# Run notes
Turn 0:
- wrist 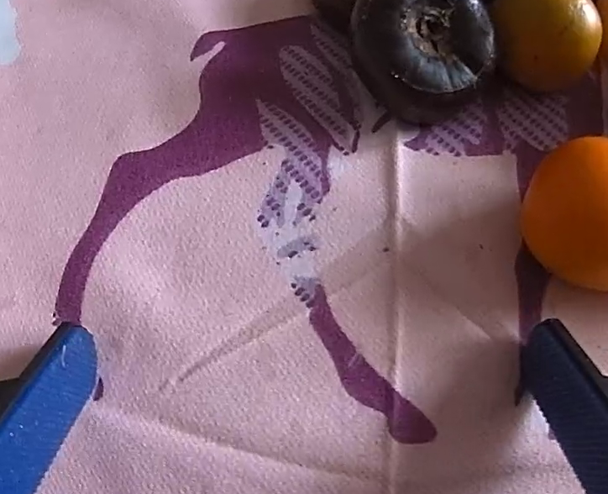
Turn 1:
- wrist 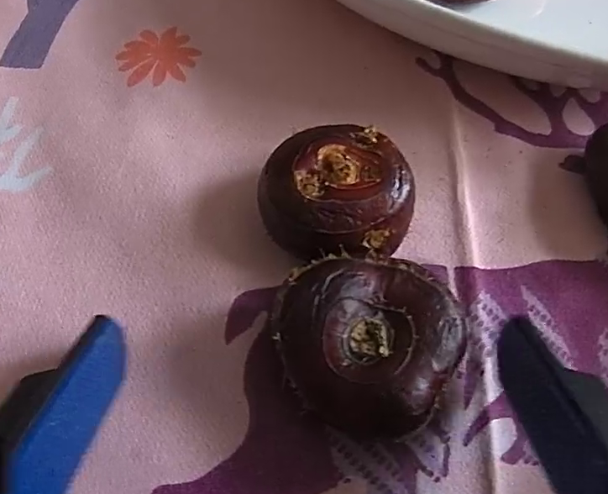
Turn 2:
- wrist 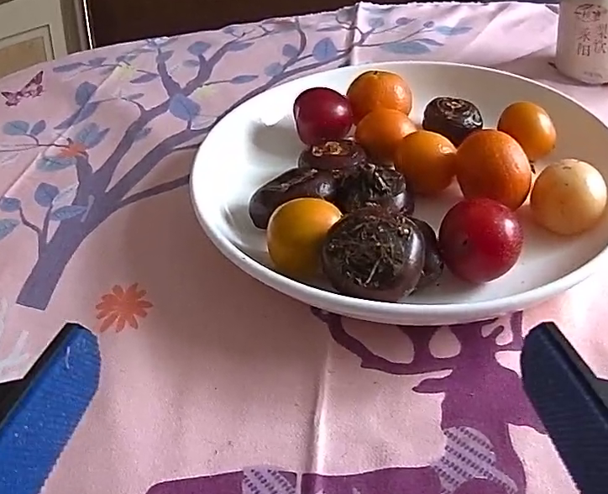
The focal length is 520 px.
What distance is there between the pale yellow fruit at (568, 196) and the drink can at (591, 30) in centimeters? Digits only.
23
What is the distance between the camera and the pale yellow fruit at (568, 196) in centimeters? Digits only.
24
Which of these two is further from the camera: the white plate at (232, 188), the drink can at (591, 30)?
drink can
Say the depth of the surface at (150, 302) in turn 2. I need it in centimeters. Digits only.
26
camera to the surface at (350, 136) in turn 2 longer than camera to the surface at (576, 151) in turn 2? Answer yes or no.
Yes.
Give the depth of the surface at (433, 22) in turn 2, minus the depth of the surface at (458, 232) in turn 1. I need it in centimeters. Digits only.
38
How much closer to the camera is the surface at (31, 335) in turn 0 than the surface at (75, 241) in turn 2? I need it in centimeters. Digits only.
19
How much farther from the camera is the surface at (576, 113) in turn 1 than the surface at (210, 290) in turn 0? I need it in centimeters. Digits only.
5
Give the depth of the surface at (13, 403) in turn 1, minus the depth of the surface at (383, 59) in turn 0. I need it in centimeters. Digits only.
-5
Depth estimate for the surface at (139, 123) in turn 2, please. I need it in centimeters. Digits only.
41
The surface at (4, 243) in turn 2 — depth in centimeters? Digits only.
30
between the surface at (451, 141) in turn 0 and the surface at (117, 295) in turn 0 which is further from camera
surface at (451, 141) in turn 0
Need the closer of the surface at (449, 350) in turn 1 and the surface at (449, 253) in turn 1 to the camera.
surface at (449, 350) in turn 1
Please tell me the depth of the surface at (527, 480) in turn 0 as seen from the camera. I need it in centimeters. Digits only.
10
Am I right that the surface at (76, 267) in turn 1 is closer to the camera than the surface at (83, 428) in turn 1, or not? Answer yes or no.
No.
